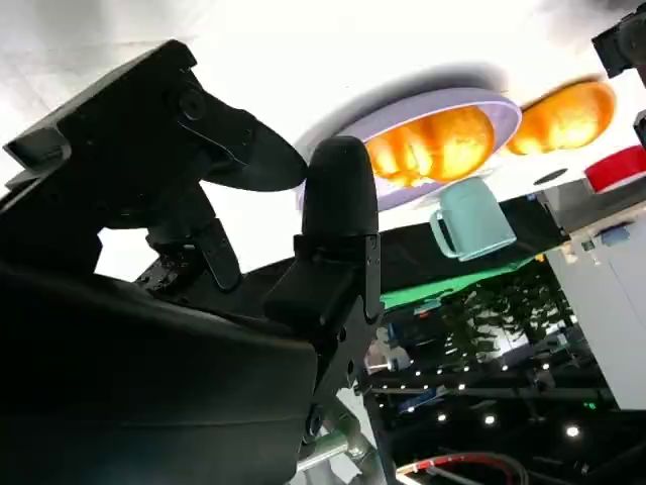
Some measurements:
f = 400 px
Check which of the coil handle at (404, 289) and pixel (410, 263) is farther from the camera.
No coil handle visible

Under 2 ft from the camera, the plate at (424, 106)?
Yes

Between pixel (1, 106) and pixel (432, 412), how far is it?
~17.2 ft

